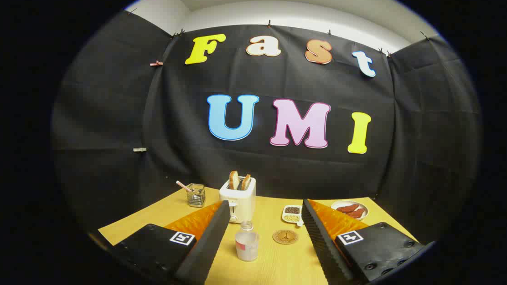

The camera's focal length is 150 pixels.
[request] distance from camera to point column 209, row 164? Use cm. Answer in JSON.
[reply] {"estimate_cm": 87.9}
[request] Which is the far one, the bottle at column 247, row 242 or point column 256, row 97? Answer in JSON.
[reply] {"estimate": "point column 256, row 97"}
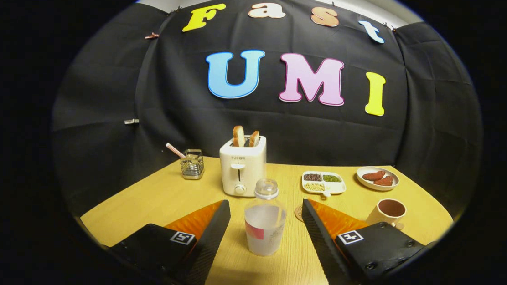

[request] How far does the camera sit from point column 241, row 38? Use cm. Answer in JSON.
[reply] {"estimate_cm": 64.2}
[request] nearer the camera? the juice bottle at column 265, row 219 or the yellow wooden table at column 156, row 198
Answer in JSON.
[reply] {"estimate": "juice bottle"}
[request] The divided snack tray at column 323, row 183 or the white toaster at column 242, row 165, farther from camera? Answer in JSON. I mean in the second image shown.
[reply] {"estimate": "divided snack tray"}
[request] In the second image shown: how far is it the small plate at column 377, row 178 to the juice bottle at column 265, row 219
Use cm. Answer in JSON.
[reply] {"estimate_cm": 54.5}
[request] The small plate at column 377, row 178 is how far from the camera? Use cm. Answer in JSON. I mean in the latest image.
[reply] {"estimate_cm": 42.4}
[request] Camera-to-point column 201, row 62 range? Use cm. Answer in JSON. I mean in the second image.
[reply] {"estimate_cm": 68.4}
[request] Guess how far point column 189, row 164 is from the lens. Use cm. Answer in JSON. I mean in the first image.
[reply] {"estimate_cm": 88.7}
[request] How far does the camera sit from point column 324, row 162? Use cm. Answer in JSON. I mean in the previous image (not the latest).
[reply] {"estimate_cm": 82.7}
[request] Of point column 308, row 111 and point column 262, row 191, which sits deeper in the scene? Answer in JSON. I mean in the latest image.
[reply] {"estimate": "point column 308, row 111"}
